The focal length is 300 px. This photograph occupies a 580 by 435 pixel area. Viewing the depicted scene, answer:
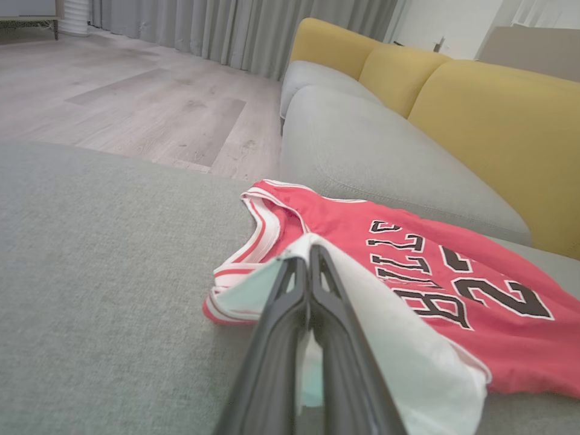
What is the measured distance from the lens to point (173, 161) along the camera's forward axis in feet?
3.81

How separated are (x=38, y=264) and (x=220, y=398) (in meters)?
0.15

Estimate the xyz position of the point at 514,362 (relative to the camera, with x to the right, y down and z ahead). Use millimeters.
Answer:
(166, 107, 199)

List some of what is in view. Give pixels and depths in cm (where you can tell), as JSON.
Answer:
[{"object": "yellow backrest", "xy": [554, 157], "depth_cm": 69.2}, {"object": "white sleeve", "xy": [403, 356]}]

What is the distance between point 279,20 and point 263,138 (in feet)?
6.98

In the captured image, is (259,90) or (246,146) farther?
(259,90)

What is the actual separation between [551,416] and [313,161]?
55.0 centimetres

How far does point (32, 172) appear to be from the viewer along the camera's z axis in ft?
0.95

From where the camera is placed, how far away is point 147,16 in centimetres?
302.5

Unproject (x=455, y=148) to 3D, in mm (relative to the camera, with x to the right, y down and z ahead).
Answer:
(624, -261, 1083)

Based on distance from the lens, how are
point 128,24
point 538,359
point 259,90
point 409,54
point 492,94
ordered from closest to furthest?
point 538,359 → point 492,94 → point 409,54 → point 259,90 → point 128,24

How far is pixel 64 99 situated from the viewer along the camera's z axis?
1378 mm

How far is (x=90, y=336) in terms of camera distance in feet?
0.54

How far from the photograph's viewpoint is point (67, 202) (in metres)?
0.26

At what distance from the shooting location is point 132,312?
0.18 m

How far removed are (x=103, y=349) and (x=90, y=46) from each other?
291.3 cm

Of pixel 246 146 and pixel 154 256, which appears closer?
pixel 154 256

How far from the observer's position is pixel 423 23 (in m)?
2.30
